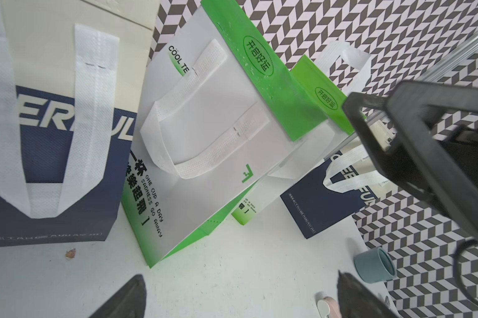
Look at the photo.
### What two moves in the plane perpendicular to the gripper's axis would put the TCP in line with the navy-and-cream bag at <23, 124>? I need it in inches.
left by 5.4 and up by 1.9

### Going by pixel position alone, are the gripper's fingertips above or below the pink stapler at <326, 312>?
above

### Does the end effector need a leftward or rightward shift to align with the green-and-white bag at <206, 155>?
left

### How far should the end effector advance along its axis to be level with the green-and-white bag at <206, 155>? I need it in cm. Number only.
15.1

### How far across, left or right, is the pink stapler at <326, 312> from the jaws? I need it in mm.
right by 185

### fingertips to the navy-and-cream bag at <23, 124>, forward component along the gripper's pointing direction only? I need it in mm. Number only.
70

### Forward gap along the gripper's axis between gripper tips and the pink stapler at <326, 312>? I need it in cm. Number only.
17.8

